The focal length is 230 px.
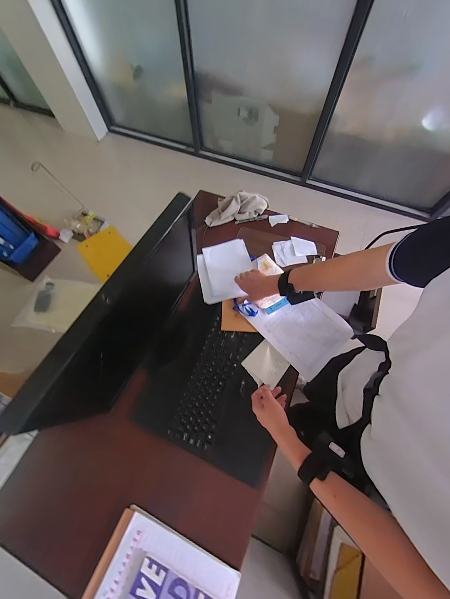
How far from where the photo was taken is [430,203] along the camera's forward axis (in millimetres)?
1574

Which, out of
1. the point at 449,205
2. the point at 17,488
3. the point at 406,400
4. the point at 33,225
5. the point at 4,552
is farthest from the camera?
the point at 33,225

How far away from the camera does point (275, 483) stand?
1.179 metres

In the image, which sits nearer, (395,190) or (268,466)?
(268,466)

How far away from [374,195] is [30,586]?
2.383 meters

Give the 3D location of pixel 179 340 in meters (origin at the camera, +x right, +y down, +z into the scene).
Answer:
(-0.134, 0.121, 0.672)

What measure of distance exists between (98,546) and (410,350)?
2.663 ft

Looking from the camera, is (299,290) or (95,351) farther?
(95,351)

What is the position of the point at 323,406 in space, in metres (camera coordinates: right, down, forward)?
(0.244, 0.265, 0.562)

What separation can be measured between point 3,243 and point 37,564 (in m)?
1.687

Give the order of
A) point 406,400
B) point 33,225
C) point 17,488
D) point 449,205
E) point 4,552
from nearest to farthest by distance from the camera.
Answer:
point 406,400 → point 4,552 → point 17,488 → point 449,205 → point 33,225

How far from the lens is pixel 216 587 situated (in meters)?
0.468

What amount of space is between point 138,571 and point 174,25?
232.1 cm

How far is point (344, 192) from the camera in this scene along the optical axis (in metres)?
1.766

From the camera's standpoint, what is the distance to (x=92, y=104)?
2015 mm

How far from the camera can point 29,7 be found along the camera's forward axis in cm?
153.1

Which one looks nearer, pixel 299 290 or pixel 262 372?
pixel 299 290

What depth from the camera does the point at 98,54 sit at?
5.501 feet

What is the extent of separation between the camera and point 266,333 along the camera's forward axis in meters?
0.678

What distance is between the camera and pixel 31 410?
485 millimetres

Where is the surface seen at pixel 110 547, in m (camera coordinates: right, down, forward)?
(-0.271, 0.586, 0.536)

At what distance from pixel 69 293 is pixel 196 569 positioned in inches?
43.25

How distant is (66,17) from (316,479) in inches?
110.63
